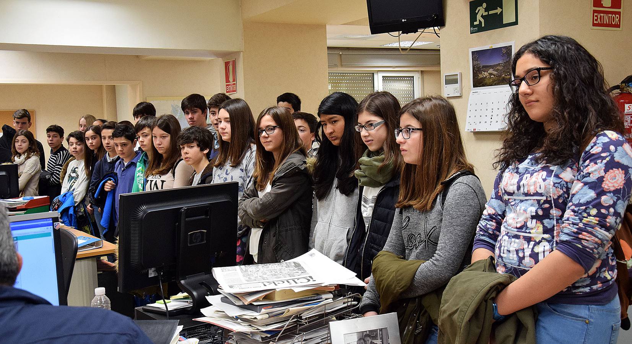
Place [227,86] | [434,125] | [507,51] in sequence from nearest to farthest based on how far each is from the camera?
1. [434,125]
2. [507,51]
3. [227,86]

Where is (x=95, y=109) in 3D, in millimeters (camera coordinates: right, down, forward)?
(-4370, -1240, 10750)

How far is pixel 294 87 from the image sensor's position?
6348mm

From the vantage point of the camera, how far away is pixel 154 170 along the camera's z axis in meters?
3.99

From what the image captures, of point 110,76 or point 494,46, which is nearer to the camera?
point 494,46

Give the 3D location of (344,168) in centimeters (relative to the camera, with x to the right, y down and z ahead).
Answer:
(13, -2, 248)

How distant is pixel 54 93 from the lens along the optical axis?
10352 millimetres

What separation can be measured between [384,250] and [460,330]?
0.59 metres

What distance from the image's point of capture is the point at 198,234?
6.50 feet

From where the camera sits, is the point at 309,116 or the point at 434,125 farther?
the point at 309,116

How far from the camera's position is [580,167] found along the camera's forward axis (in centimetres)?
133

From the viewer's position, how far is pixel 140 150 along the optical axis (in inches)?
187

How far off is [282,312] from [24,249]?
28.7 inches

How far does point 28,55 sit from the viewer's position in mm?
8609

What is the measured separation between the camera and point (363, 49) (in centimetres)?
1033

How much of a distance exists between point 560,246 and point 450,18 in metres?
2.63

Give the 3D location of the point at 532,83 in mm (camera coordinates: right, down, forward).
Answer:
(588, -241, 1472)

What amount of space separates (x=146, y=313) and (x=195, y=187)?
1.59 ft

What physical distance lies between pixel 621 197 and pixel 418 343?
75 centimetres

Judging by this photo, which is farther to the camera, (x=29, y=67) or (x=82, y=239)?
(x=29, y=67)

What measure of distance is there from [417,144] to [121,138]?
3.19 m

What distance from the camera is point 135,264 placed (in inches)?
73.1

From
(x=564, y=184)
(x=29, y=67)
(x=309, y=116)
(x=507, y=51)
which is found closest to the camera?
(x=564, y=184)
